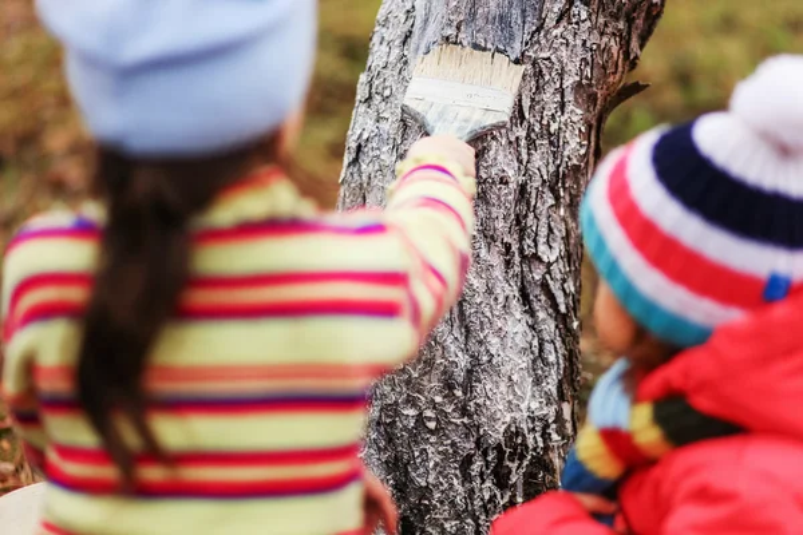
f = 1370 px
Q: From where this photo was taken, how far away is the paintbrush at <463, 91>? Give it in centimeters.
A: Around 128.1 centimeters.
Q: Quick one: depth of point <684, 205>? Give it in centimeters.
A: Depth: 91.5 centimeters.
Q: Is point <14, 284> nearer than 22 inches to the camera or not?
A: nope
